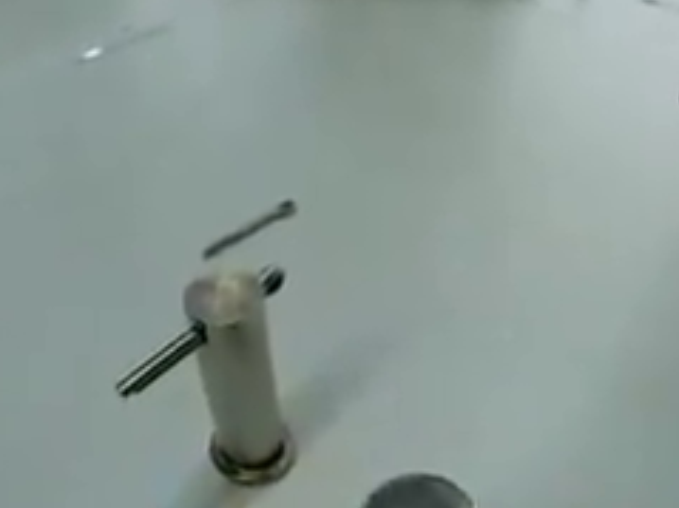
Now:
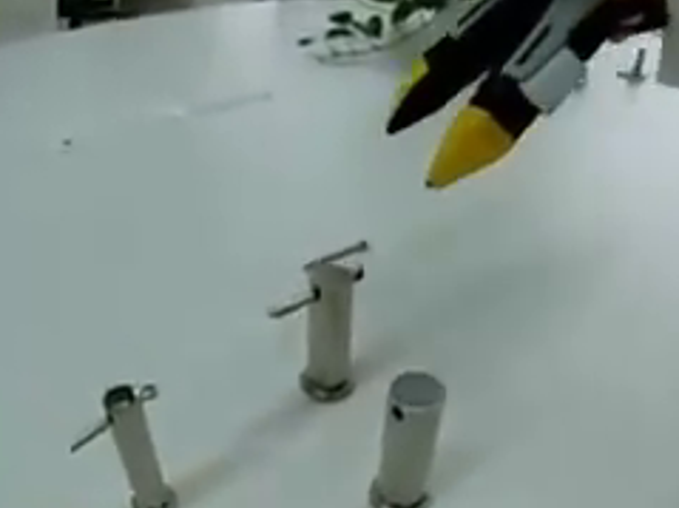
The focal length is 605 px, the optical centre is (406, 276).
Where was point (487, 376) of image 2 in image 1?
[496, 395]
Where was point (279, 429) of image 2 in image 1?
out of view
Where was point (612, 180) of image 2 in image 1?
[593, 88]
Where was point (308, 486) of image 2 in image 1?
out of view
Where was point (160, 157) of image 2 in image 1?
[28, 122]
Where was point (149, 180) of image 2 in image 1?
[10, 154]
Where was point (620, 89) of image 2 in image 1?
out of view
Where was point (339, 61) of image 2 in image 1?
out of view
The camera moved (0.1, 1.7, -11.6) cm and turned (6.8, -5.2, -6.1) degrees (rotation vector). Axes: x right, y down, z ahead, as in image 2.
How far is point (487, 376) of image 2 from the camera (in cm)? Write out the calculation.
Match in image 1: (496, 395)
Lens distortion: small
With the camera's turn undone = (496, 395) rotated by (-6.8, 5.2, 6.1) degrees = (539, 487)
Shift in y = 487 − 376 = 111 px
Pixels from centre = 487 − 276 = 211 px
Depth = (focal length × move down − pixels from centre × move ahead) ÷ shift = (605 × 1.7 − 211 × (-11.6)) ÷ 111 = (1028.5 − (-2447.6)) ÷ 111 = 3476.1 ÷ 111 = 31.3 cm
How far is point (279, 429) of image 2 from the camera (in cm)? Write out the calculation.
Match in image 1: out of view, so can't triangulate
Depth ≈ 26.4 cm
